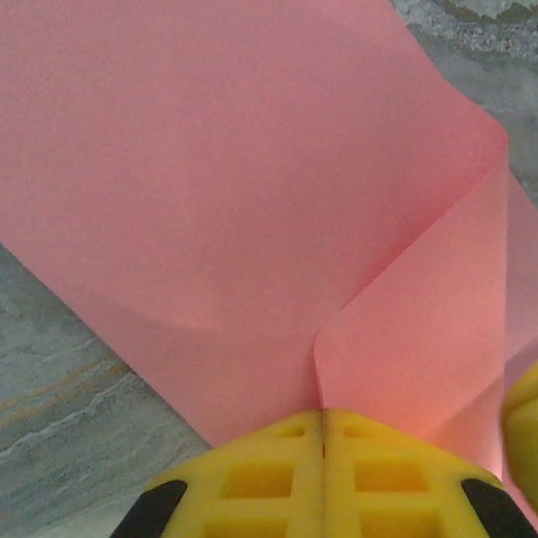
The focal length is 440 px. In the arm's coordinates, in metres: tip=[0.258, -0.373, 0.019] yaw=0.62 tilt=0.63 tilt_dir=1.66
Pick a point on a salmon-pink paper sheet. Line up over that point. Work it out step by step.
Salmon-pink paper sheet: at (253, 187)
Going straight down, the gripper lands at: (318, 432)
Offset right in the picture: about -0.014 m
Offset up in the picture: about 0.052 m
Picture right, in the arm's axes = (cos(yaw), sin(yaw)) = (cos(0.62), sin(0.62)) = (0.814, 0.581)
Picture up, in the arm's axes = (-sin(yaw), cos(yaw)) = (-0.581, 0.814)
Move = offset right * picture right + offset up * picture up = -0.014 * (0.814, 0.581) + 0.052 * (-0.581, 0.814) = (-0.042, 0.034) m
Goal = tip + move = (0.258, -0.373) + (-0.042, 0.034) = (0.216, -0.339) m
Distance to move = sqrt((-0.042)^2 + 0.034^2) = 0.054 m
Lined up to begin with (within 0.02 m)? 0.054 >= 0.02, so no
